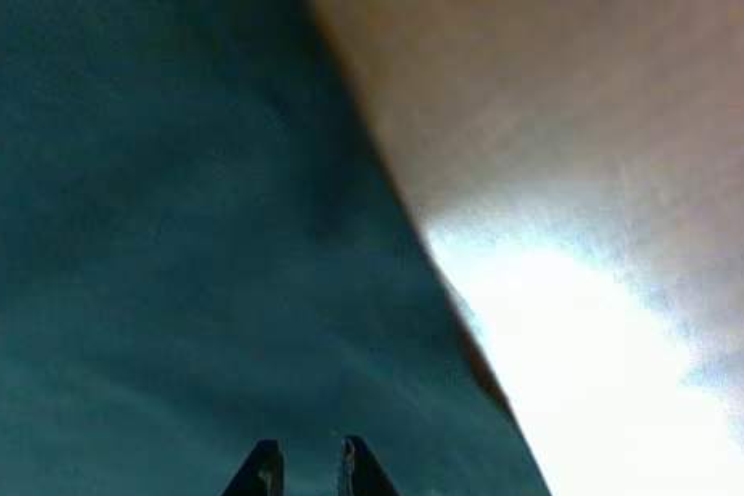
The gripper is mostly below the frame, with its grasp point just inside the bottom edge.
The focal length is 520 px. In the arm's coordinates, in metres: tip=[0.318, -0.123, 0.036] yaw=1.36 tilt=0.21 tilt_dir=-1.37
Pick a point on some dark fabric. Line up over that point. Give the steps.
Dark fabric: at (119, 289)
Where the gripper would land: (346, 336)
Error right in the picture ≈ -0.064 m
Error up in the picture ≈ 0.006 m
Picture right, in the arm's axes = (cos(yaw), sin(yaw)) = (cos(1.36), sin(1.36)) = (0.209, 0.978)
Picture up, in the arm's axes = (-sin(yaw), cos(yaw)) = (-0.978, 0.209)
Move = error right * picture right + error up * picture up = -0.064 * (0.209, 0.978) + 0.006 * (-0.978, 0.209) = (-0.019, -0.061) m
New position = tip + move = (0.318, -0.123) + (-0.019, -0.061) = (0.299, -0.184) m
Distance to move = sqrt((-0.019)^2 + (-0.061)^2) = 0.064 m
Already lined up (within 0.02 m)? 0.064 >= 0.02, so no
